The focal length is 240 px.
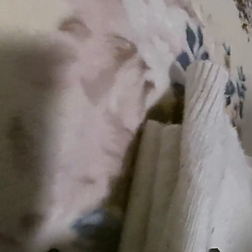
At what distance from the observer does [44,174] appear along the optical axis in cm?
8.6

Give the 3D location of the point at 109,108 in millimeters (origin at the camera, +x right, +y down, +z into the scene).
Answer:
(-8, -8, 113)

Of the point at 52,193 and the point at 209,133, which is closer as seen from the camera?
the point at 52,193

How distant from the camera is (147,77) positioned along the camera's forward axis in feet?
0.45

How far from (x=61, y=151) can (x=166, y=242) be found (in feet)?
0.20

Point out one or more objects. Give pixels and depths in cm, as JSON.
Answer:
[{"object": "small white ribbed garment", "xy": [192, 218], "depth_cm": 9.9}]

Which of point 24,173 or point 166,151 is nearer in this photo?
point 24,173

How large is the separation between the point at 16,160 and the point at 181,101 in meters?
0.12

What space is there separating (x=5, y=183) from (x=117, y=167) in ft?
0.18

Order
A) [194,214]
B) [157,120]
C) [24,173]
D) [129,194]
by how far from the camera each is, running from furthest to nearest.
[157,120]
[129,194]
[194,214]
[24,173]

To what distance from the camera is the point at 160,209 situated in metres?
0.11

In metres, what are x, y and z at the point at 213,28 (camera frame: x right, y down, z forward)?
(0.093, -0.113, 0.240)

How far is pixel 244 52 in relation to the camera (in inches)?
13.72

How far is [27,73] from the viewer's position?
82mm

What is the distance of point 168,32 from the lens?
0.524ft

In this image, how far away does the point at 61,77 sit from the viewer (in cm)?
9.2

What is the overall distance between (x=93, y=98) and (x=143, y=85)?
0.04 m

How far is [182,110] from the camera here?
168 millimetres
